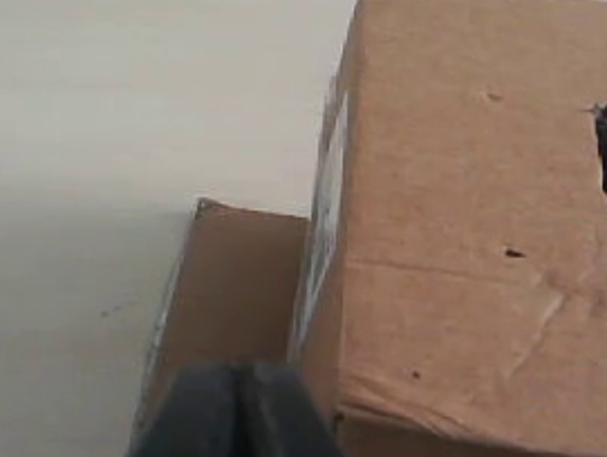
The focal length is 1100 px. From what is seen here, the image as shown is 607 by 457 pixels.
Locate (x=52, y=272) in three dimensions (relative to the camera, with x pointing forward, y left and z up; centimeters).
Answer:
(39.3, 9.0, -1.6)

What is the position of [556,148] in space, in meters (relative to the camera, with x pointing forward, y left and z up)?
(0.291, -0.066, 0.021)

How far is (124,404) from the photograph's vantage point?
0.349 m

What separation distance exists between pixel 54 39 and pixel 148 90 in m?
0.063

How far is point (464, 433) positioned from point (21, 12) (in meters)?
0.393

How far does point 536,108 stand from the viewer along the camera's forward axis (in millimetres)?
305

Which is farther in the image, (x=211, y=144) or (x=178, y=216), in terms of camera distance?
(x=211, y=144)

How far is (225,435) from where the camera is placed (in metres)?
0.099

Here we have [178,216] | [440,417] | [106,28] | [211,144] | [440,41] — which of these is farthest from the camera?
[106,28]

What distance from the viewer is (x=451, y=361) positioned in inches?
8.95

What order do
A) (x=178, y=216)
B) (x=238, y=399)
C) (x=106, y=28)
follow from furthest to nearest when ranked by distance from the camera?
(x=106, y=28), (x=178, y=216), (x=238, y=399)

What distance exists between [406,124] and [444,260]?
2.15 inches

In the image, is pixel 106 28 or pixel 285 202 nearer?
pixel 285 202

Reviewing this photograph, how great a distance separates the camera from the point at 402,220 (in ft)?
0.857

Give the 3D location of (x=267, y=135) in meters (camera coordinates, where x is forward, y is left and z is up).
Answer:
(0.473, 0.015, 0.040)

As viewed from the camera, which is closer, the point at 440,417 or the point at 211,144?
the point at 440,417

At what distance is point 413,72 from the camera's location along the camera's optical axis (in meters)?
0.315

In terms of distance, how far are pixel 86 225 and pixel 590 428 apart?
0.244 meters

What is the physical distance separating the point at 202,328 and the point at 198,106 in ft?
0.466

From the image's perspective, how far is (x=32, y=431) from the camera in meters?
0.338

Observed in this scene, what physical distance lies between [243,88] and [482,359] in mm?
293

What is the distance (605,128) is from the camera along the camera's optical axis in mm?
301

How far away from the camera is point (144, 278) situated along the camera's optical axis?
0.395 m
